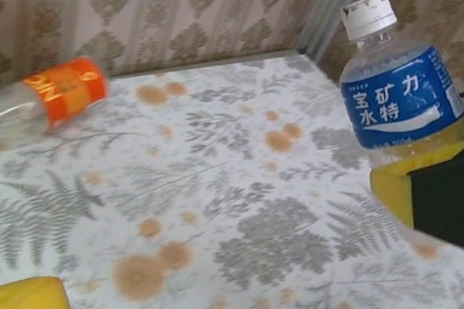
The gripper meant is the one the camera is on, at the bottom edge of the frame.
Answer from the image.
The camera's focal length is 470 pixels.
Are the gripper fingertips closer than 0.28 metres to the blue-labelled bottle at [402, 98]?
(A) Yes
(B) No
A
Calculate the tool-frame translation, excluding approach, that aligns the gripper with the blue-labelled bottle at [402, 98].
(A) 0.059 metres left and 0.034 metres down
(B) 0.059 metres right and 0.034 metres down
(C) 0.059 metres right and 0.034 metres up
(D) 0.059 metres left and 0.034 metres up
B
